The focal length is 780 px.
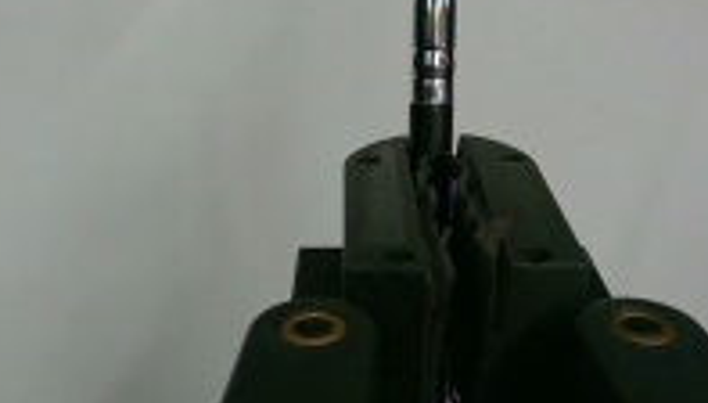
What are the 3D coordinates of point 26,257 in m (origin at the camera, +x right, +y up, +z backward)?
(-0.097, -0.017, -0.233)

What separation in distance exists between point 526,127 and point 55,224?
15.4 cm

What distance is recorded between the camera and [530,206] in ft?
0.298

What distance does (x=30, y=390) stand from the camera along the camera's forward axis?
0.216m

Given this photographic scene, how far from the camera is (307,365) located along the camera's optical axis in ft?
0.223

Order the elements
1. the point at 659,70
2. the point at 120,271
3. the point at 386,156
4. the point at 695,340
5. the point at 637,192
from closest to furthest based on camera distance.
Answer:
the point at 695,340 < the point at 386,156 < the point at 120,271 < the point at 637,192 < the point at 659,70

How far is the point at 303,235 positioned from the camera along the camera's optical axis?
0.241 meters

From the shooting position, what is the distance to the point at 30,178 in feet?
0.802

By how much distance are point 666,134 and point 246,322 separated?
15.5cm

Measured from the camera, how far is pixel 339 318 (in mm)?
74

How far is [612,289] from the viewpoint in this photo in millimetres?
239

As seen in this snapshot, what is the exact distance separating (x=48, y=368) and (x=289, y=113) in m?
0.107

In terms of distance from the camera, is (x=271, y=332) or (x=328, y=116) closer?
(x=271, y=332)

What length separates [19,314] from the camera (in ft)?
0.737

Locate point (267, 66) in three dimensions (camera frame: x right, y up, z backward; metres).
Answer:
(-0.030, 0.046, -0.268)

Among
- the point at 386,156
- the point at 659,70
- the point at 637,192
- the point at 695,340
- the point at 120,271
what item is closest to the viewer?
the point at 695,340

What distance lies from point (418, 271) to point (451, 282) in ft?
0.037

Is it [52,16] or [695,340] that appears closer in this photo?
[695,340]

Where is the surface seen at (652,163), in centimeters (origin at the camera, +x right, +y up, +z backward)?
(10.0, 1.3, -26.1)

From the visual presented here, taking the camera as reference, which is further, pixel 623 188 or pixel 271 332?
pixel 623 188

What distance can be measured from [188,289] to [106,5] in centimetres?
11.2

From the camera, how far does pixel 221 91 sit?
0.262 meters

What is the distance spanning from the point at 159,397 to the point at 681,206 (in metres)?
0.173
